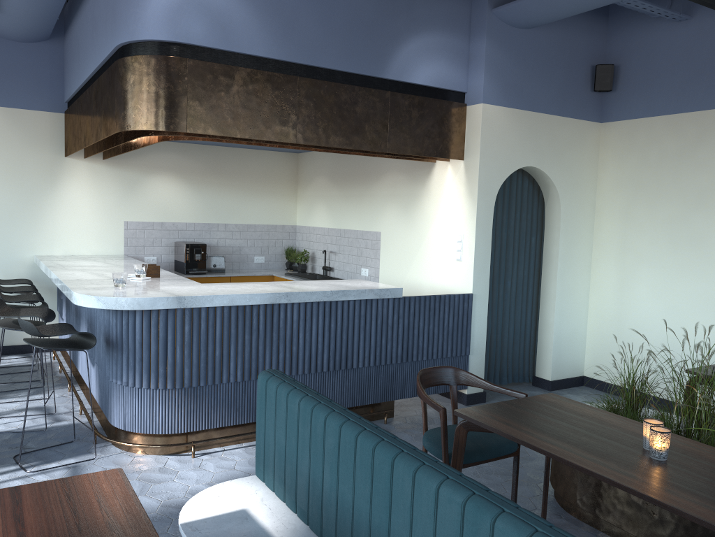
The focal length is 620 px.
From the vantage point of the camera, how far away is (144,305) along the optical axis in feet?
13.1

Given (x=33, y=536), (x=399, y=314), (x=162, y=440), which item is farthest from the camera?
(x=399, y=314)

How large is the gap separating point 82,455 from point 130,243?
12.1ft

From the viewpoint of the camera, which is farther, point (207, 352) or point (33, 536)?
point (207, 352)

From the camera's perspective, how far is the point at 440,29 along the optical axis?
17.4ft

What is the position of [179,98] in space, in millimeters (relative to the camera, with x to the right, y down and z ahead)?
(-1214, -1161, 4230)

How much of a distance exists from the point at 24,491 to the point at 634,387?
3.23 m

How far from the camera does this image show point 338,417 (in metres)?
2.26

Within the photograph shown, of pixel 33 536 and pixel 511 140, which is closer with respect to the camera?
pixel 33 536

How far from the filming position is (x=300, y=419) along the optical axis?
8.12ft

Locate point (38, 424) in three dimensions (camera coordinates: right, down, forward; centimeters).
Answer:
(-244, 119, 473)

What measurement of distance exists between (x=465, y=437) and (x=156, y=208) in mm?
5631

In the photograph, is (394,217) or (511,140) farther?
(394,217)

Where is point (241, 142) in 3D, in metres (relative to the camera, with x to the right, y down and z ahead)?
(-0.92, -0.99, 4.89)

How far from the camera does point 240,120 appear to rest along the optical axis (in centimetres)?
446

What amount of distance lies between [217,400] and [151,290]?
35.4 inches

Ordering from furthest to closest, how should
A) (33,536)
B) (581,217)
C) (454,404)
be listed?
(581,217)
(454,404)
(33,536)

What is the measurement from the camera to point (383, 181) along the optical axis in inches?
263

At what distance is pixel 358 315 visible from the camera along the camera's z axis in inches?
192

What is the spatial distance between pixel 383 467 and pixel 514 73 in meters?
4.49

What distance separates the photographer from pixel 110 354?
4286mm

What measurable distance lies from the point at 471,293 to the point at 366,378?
49.8 inches

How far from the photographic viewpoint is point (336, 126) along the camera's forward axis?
4.88 meters
